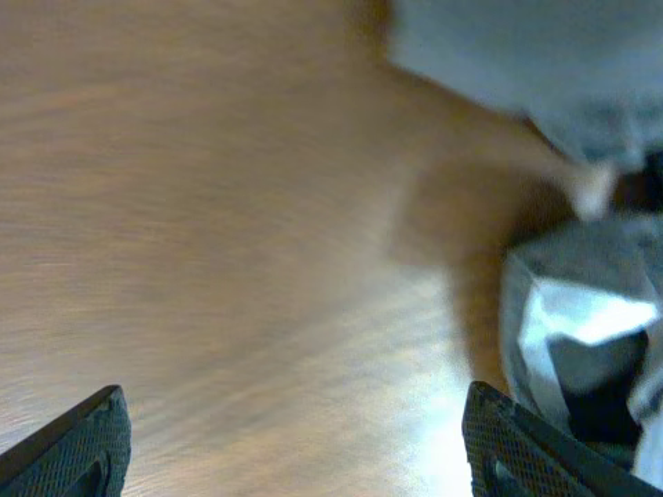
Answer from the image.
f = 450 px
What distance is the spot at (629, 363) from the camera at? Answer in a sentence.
Measured from the camera, the spot at (629, 363) is 25.3 cm away.
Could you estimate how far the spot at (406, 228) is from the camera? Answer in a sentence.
The photo places the spot at (406, 228) at a depth of 26.0 cm.
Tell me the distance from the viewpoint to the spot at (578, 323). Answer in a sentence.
Measured from the camera, the spot at (578, 323) is 23.4 cm away.
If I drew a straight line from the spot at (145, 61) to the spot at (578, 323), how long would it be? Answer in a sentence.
As the crow flies, the spot at (145, 61) to the spot at (578, 323) is 25.1 cm.
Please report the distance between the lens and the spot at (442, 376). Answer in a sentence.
Relative to the camera, the spot at (442, 376) sits at a depth of 27.8 cm.
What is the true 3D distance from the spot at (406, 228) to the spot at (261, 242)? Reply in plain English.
Straight-line distance, the spot at (406, 228) to the spot at (261, 242): 8.3 cm.
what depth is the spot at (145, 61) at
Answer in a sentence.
The distance from the camera to the spot at (145, 61) comes out to 21.2 cm.
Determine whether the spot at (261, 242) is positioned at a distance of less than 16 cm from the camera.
No.
